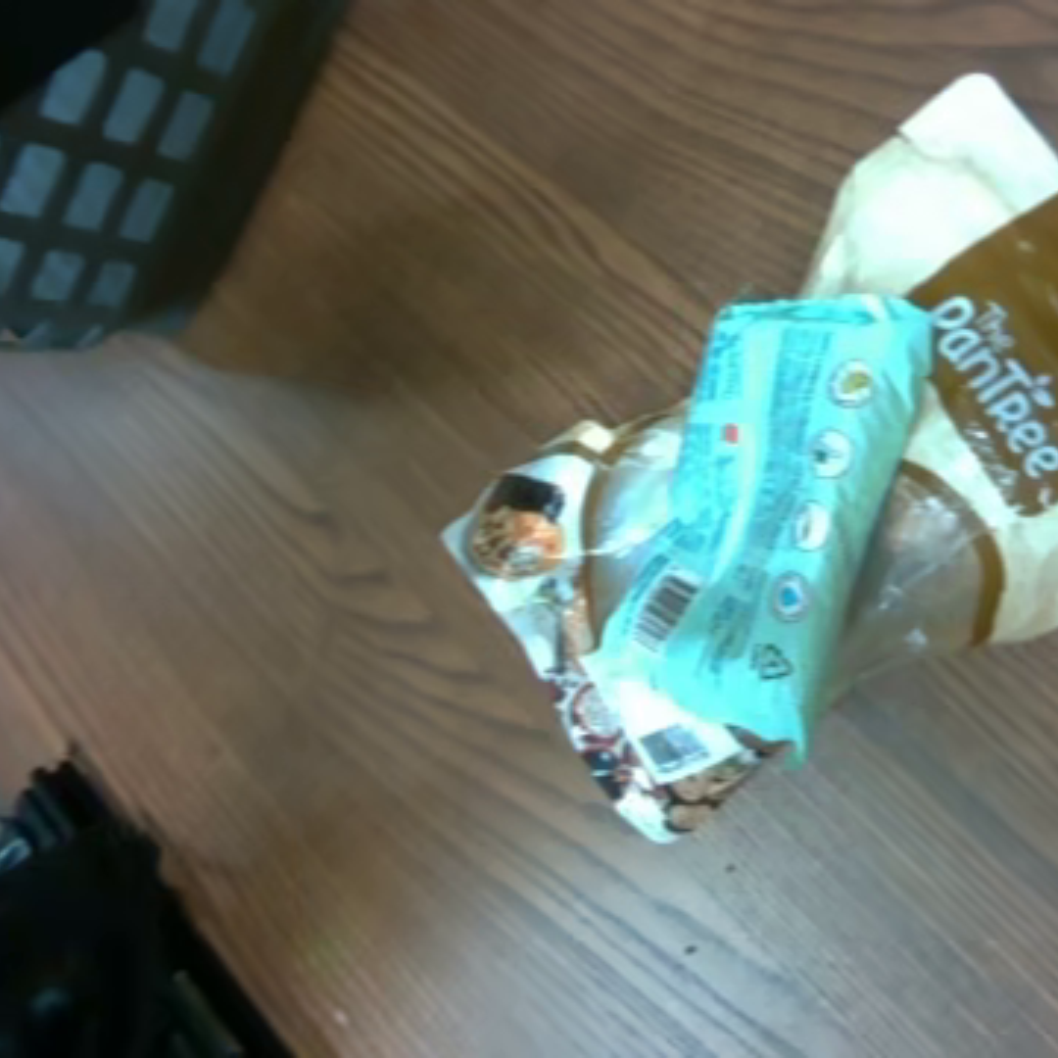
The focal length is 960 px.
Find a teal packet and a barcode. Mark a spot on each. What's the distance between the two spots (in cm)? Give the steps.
Teal packet: at (721, 630), depth ≈ 26.1 cm
Barcode: at (671, 598), depth ≈ 28.2 cm
Offset in the image plane ≈ 1.5 cm
Depth offset = 28.2 − 26.1 = 2.1 cm
Total distance = √(offset in the image plane² + depth offset²) = √(1.5² + 2.1²) = 2.6 cm
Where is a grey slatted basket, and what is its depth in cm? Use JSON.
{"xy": [57, 239], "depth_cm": 34.9}
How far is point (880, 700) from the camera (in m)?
0.301
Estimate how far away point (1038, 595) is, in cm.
25.5
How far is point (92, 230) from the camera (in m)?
0.358
